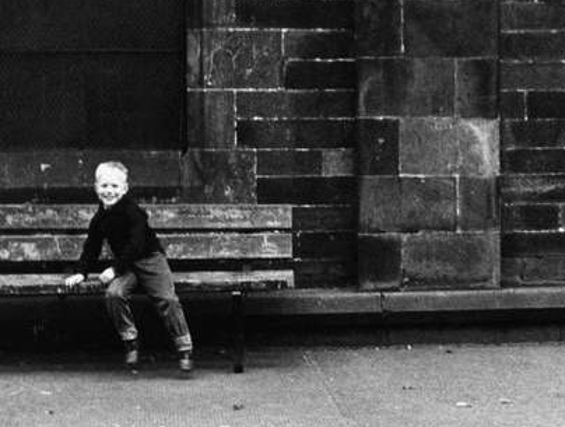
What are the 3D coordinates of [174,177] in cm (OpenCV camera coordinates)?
(-73, -25, 1010)

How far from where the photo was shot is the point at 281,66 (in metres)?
10.1

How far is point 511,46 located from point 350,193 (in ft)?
4.99

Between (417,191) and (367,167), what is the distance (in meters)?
0.38

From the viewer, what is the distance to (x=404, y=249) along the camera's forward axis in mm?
9986

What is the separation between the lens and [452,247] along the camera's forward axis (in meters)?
9.98

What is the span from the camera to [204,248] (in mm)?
9376

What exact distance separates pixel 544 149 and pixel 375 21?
1514mm

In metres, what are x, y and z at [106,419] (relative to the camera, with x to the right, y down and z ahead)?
(-0.90, 1.05, 7.77)

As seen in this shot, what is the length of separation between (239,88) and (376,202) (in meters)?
1.22

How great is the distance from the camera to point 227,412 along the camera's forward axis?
311 inches

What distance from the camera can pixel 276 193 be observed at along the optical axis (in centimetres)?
1014

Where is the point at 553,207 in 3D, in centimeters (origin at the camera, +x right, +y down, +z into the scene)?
(190, -3, 1023)

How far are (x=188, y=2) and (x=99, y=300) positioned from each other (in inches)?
83.1

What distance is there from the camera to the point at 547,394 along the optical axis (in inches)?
324

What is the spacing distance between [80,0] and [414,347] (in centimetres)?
331

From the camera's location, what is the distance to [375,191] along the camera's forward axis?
9.96m

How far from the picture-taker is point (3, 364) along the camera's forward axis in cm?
951
